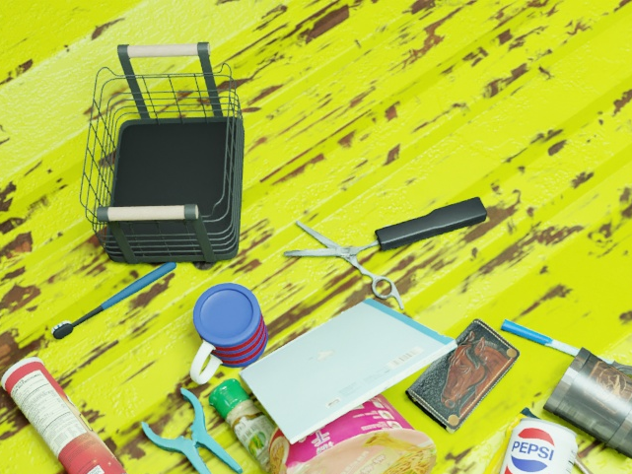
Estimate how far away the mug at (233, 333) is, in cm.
102.1
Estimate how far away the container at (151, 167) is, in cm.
106.7
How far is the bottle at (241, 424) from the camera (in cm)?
100.3
